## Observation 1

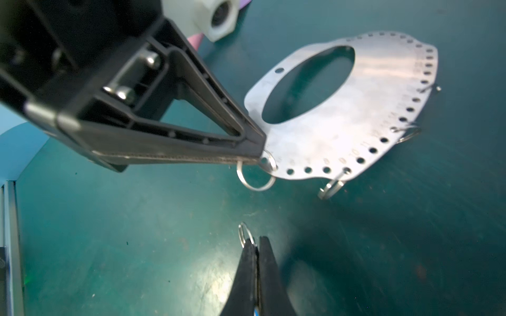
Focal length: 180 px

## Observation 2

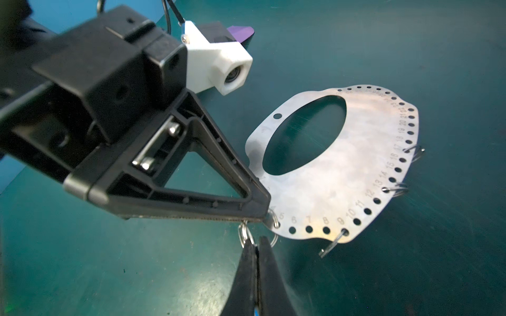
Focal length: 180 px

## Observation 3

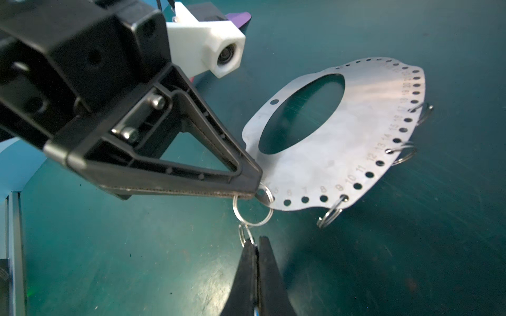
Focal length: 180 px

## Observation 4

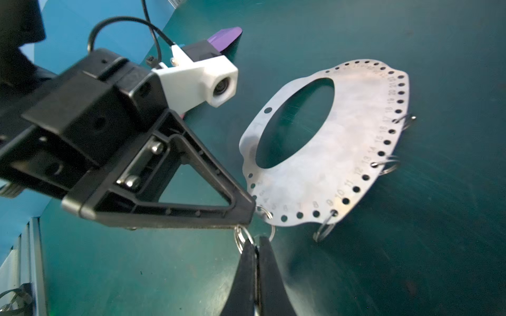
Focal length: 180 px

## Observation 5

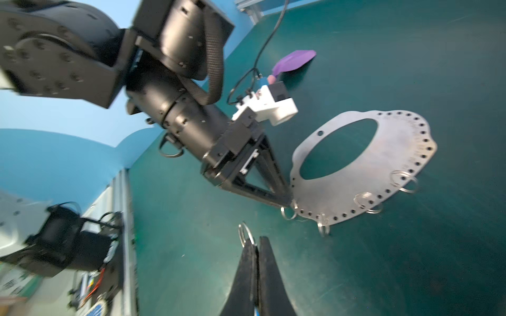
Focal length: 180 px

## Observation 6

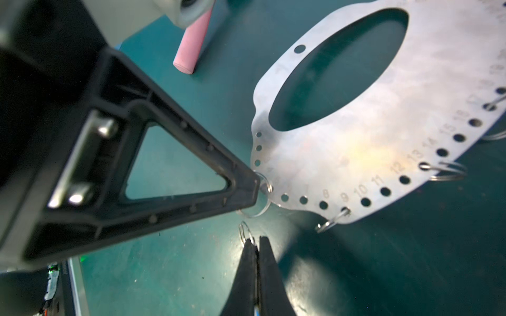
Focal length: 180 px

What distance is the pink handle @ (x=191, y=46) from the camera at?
22.4 cm from the camera.
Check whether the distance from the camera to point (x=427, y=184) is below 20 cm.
yes
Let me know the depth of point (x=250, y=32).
Roughly 20.1 cm from the viewpoint.
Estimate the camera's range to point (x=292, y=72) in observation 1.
Approximately 19.2 cm.
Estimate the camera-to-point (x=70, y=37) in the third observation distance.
That's 6.1 cm.
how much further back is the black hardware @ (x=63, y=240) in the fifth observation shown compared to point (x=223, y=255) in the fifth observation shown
It's 6.6 cm farther away.
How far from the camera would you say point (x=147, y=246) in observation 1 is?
Looks like 18.2 cm.
